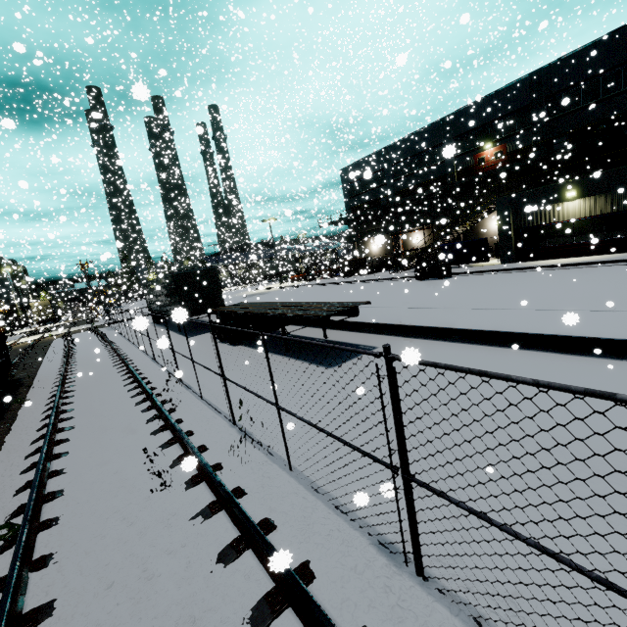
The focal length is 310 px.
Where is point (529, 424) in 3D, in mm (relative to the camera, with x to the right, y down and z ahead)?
(3566, 1836, 5176)

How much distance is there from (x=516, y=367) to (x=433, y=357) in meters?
2.07

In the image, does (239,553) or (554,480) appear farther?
(554,480)

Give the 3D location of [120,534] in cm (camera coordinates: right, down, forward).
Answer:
(-232, 266, 377)

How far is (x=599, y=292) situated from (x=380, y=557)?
13.9 meters

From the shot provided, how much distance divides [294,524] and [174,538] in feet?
4.60

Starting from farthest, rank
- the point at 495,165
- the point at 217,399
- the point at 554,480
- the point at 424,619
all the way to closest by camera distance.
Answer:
the point at 495,165 > the point at 217,399 > the point at 554,480 > the point at 424,619

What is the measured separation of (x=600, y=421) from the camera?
4922 mm

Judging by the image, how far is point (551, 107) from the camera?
26109 millimetres

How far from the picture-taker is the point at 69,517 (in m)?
4.23

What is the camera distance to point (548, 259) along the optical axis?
2202cm

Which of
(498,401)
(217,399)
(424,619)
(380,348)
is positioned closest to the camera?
(424,619)

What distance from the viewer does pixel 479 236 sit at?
32.8 metres

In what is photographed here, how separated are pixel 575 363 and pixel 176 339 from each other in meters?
18.9

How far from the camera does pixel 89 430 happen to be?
6.97 meters

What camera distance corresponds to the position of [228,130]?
55.7ft

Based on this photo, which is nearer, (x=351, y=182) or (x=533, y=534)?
(x=533, y=534)

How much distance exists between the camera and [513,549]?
2900 mm

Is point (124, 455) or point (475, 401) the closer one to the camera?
point (124, 455)

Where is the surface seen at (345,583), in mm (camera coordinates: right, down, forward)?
(277, 2347, 2727)

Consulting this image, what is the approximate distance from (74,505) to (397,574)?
14.7ft

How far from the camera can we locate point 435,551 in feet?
9.83

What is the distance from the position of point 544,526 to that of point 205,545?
3.50 meters
